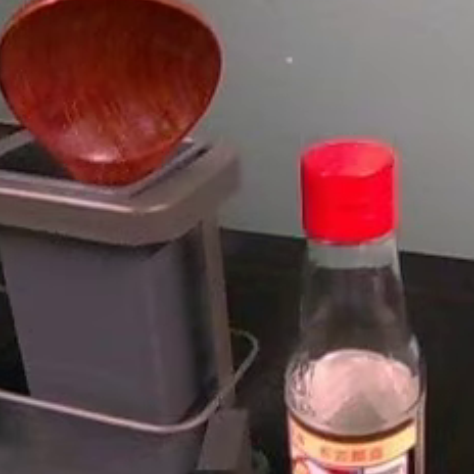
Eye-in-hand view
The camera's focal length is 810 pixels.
Question: Can you tell whether the red cap @ <350, 176> is broader than 4 cm?
Answer: No

Question: What distance separates the bowl @ <105, 64> from the camera? (Unit: centimetres) Use a full sentence.
Answer: The camera's distance to the bowl @ <105, 64> comes out to 22.4 cm.

